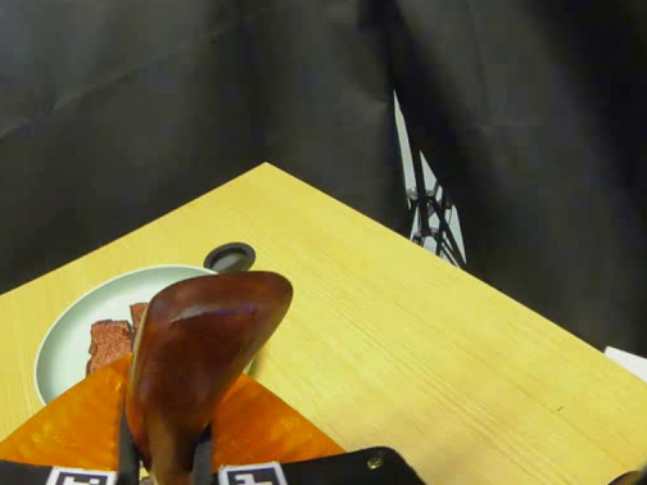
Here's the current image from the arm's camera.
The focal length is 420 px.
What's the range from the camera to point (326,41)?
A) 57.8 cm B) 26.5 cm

A

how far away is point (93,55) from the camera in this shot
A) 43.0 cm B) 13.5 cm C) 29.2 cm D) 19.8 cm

A

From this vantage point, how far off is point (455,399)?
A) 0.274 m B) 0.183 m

A

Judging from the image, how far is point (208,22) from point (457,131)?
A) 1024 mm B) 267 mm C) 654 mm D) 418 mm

D

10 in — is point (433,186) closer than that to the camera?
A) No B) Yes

A

